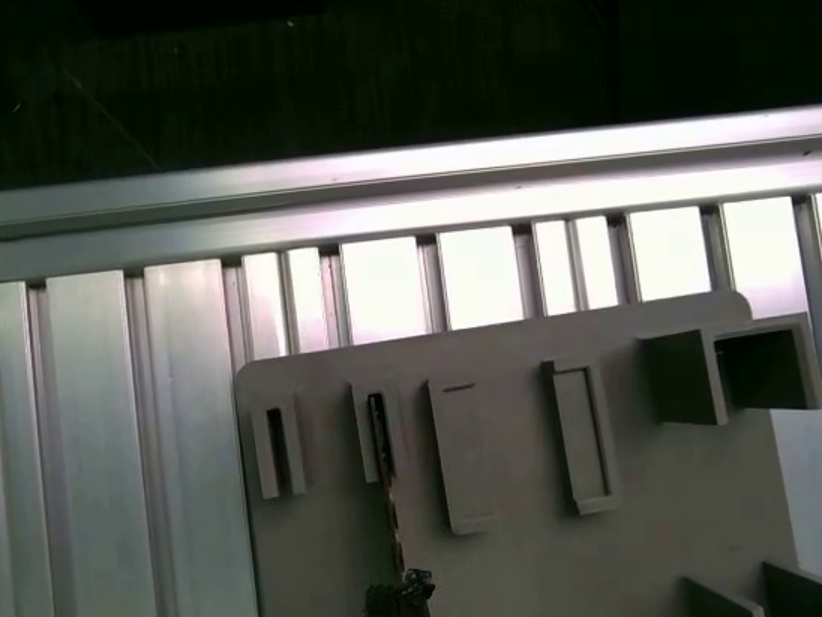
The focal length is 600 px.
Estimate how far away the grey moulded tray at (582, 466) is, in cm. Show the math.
Actual size ≈ 21.0 cm
Opposite edges: (253, 537), (784, 499)
Size in pixels = √((784 − 253)² + (537 − 499)²) = 532 px
Distance = focal length × actual size ÷ size in pixels = 600 × 21.0 ÷ 532 = 23.7 cm
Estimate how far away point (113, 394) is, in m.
0.23
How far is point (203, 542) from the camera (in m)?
0.23
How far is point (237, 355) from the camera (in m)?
0.24
